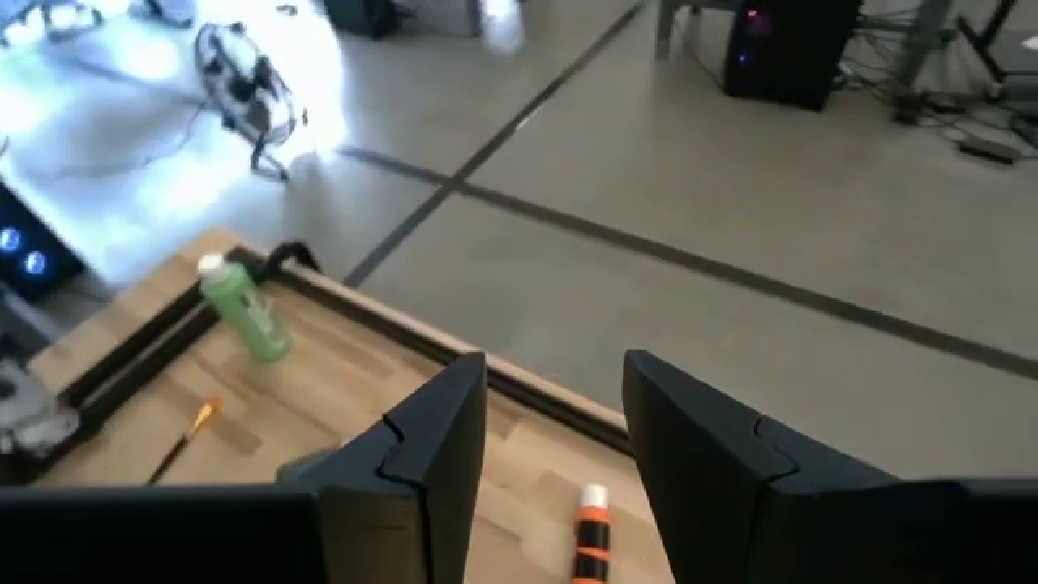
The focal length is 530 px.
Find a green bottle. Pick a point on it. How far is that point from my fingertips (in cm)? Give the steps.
Where the fingertips would meet: at (567, 377), depth ≈ 10.9 cm
Green bottle: at (232, 294), depth ≈ 59.8 cm
Ahead = object depth - fingertip depth = 59.8 - 10.9 = 48.9 cm
Right of the fingertips ≈ -33.3 cm
Down from the fingertips ≈ -1.0 cm
Distance = √(ahead² + right² + down²) = √(48.9² + (-33.3)² + (-1.0)²) = 59.2 cm
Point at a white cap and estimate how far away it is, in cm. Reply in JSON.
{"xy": [596, 493], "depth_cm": 51.0}
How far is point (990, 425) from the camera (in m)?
1.407
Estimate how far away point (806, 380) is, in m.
1.546
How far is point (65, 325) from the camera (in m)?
1.957
